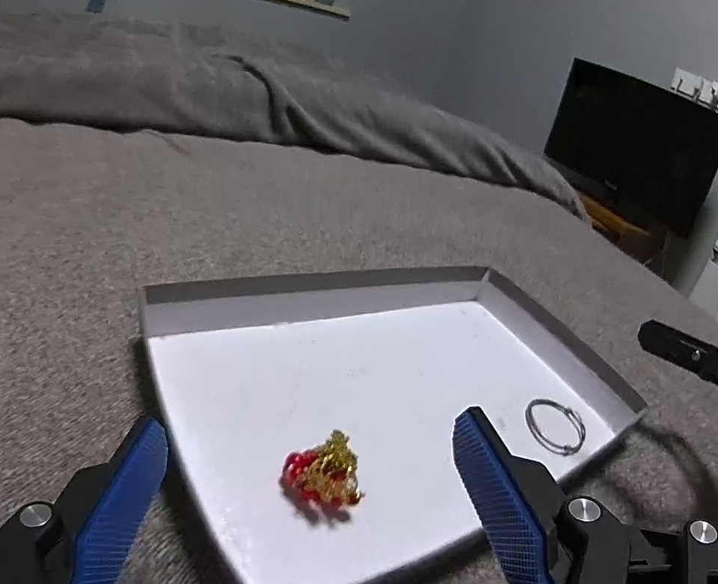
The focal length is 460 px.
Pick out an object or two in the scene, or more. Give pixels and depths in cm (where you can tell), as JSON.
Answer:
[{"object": "shallow white box lid", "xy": [311, 286], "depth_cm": 30.2}, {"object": "thin silver wire bangle", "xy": [554, 425]}, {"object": "black screen", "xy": [637, 153], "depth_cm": 135.0}]

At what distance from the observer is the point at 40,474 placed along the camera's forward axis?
15.2cm

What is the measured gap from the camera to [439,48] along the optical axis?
2.397 metres

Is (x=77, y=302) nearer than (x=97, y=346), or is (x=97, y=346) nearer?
(x=97, y=346)

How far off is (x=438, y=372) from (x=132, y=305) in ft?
0.683

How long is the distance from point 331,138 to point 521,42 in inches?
73.69

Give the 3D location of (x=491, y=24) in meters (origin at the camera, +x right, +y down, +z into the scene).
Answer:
(0.768, -1.471, 2.158)

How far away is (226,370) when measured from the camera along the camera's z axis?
0.819ft

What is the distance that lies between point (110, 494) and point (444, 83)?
111.81 inches

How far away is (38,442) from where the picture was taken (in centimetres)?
16.5

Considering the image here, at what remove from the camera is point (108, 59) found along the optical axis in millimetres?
588

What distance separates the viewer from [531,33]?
194.3 cm

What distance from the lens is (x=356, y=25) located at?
2147 millimetres

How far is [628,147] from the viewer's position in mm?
1381

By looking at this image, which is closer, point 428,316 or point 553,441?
point 553,441

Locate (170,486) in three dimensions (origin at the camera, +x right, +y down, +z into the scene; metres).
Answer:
(-0.081, 0.085, 0.175)

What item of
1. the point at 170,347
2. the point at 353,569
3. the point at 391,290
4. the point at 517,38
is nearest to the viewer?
the point at 353,569

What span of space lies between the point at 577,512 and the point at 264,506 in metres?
0.147
